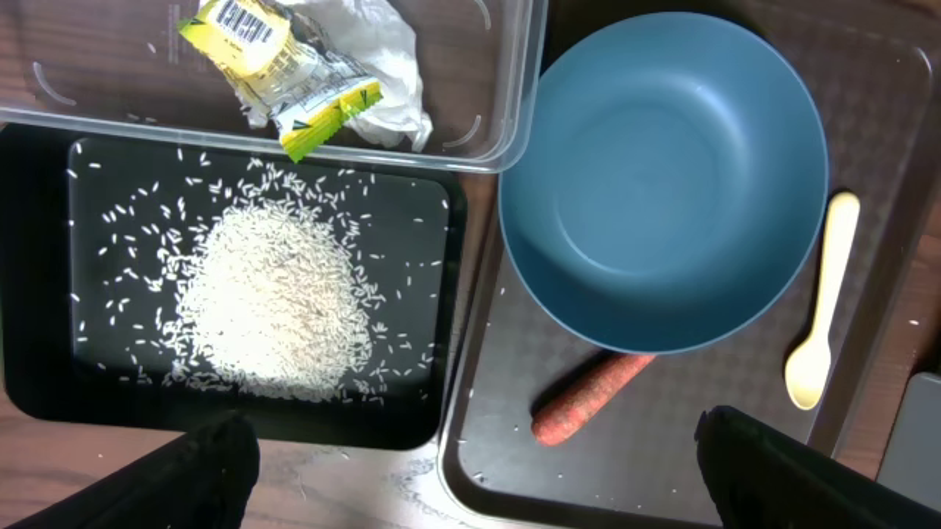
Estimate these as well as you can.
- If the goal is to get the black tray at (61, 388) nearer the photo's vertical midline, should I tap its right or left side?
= left
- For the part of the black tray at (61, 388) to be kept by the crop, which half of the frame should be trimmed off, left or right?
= right
